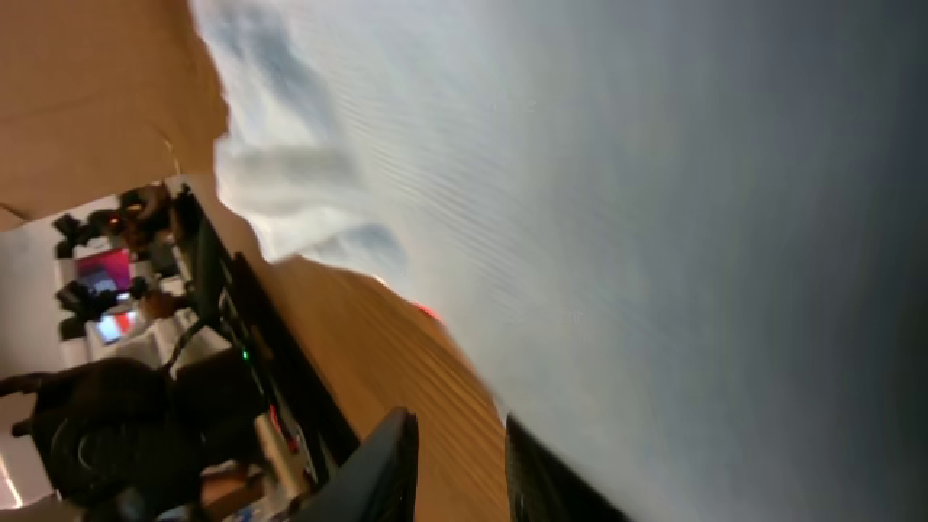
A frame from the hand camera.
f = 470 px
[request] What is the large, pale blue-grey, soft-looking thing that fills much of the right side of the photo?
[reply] A cloth
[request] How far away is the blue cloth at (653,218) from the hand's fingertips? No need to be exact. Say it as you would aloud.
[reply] fifty-five millimetres
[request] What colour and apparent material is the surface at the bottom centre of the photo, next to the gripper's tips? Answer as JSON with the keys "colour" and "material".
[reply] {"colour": "brown", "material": "wood"}
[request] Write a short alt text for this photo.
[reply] Pale cloth close to a gripper, with a cluttered room behind
